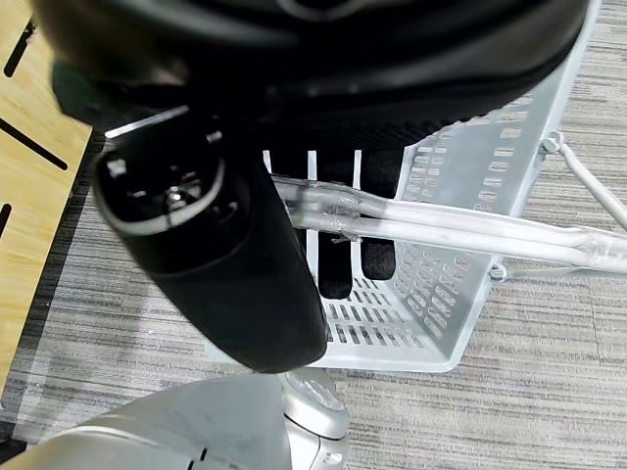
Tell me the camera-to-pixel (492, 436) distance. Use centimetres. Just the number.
53.1
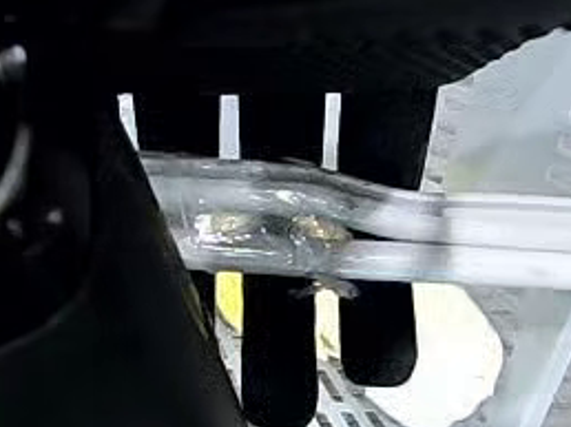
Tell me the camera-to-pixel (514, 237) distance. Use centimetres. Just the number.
11.1
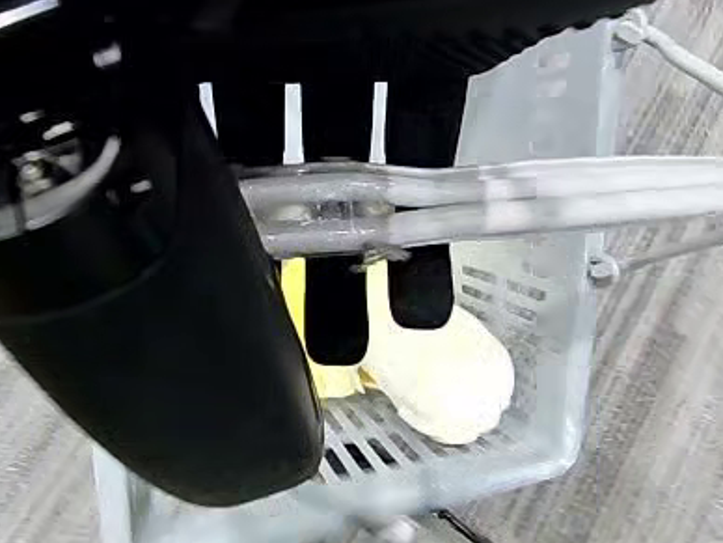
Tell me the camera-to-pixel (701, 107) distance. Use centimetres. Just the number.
72.1
